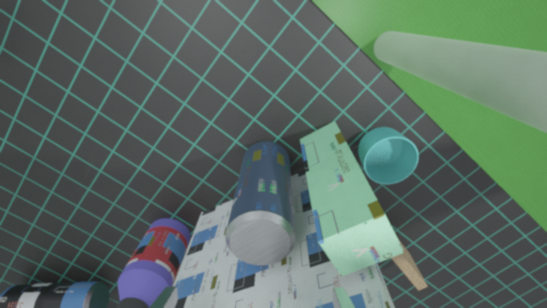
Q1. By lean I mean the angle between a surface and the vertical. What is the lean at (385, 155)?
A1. 90°.

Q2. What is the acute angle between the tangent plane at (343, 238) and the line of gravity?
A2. 89°.

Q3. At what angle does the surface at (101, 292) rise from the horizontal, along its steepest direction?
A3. 90°.

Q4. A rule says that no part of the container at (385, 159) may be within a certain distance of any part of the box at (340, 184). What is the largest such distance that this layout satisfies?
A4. 0.4 in.

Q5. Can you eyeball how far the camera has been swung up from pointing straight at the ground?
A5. 26°.

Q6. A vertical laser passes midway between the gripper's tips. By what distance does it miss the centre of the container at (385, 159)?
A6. 5.0 in.

